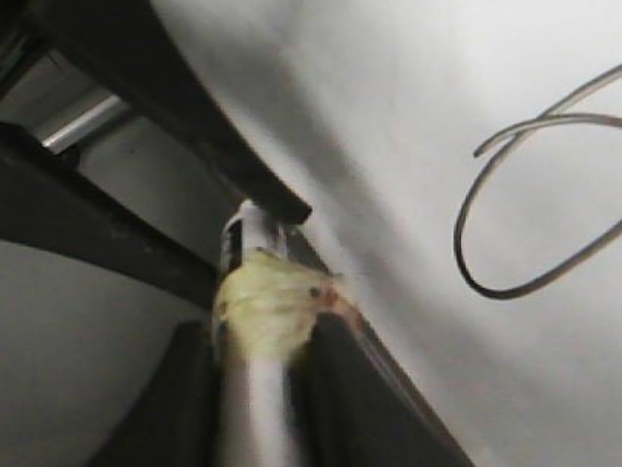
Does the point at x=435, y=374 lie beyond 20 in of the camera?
no
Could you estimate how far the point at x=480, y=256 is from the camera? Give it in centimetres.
Close to 22.4 cm.
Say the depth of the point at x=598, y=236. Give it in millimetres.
Roughly 196 mm.
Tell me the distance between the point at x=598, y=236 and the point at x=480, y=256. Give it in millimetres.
That's roughly 37 mm.
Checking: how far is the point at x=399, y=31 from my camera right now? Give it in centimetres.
About 23.0 cm.
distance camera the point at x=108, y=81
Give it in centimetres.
I'd say 13.8 cm.
